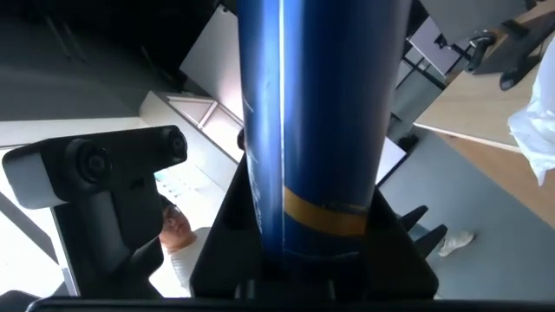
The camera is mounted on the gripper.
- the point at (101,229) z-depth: 14.0 centimetres.
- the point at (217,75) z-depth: 392.6 centimetres.
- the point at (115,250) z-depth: 14.7 centimetres.
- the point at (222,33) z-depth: 382.2 centimetres.
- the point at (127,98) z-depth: 298.6 centimetres.
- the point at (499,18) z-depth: 76.2 centimetres.
